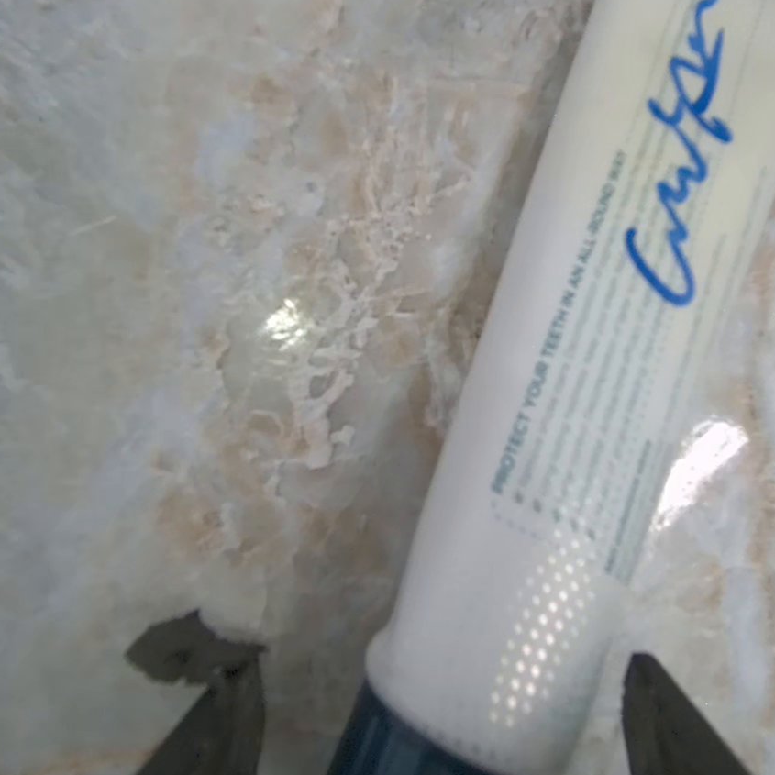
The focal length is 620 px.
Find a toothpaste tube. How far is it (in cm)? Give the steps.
Pixel: (616, 303)
Endpoints: (478, 348), (692, 424)
Span in pixels = √((692 − 478)² + (424 − 348)²) = 227 px
Real span ≈ 3.7 cm
Depth = focal length × real span / span in pixels = 620 × 3.7 / 227 = 10.1 cm
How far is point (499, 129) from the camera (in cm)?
11.4
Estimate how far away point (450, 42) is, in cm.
11.4
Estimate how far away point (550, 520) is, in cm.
9.0
